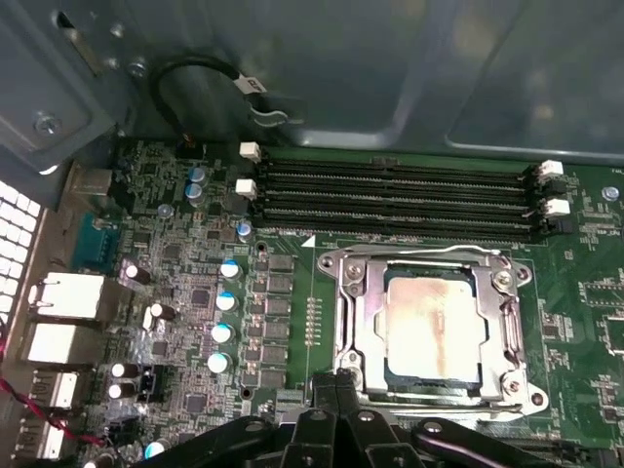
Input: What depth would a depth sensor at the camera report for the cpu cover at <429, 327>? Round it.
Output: 17 centimetres, roughly.
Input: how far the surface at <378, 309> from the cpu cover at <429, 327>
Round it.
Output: 2 centimetres or so.
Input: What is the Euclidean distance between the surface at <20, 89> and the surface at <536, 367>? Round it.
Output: They're about 22 centimetres apart.
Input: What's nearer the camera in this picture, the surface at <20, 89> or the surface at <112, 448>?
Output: The surface at <20, 89>, by the look of it.
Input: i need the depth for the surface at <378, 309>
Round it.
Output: The surface at <378, 309> sits about 17 centimetres away.
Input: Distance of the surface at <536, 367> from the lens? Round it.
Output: 17 centimetres, roughly.
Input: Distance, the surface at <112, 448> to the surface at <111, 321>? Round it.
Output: Approximately 5 centimetres.
